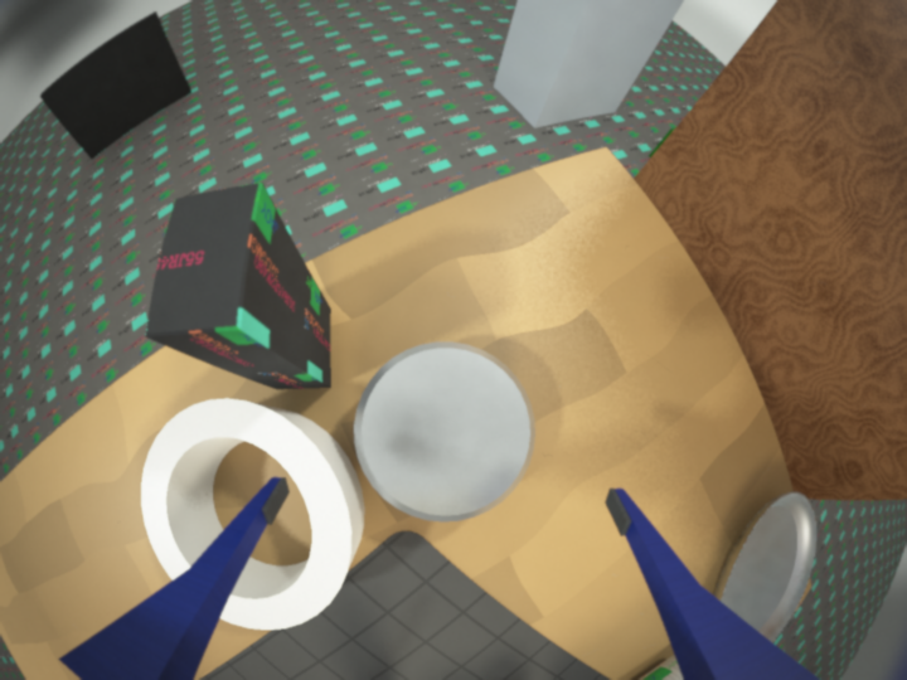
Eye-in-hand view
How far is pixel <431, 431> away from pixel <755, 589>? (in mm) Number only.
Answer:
321
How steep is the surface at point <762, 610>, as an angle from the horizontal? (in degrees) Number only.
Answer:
0
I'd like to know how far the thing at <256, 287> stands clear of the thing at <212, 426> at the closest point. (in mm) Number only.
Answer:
10
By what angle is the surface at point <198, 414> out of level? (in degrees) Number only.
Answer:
0
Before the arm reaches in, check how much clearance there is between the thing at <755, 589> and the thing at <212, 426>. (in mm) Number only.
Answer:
251
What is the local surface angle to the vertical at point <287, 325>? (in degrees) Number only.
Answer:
0
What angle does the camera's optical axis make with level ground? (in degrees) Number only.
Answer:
74
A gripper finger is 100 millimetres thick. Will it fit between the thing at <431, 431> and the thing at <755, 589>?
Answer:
Yes.
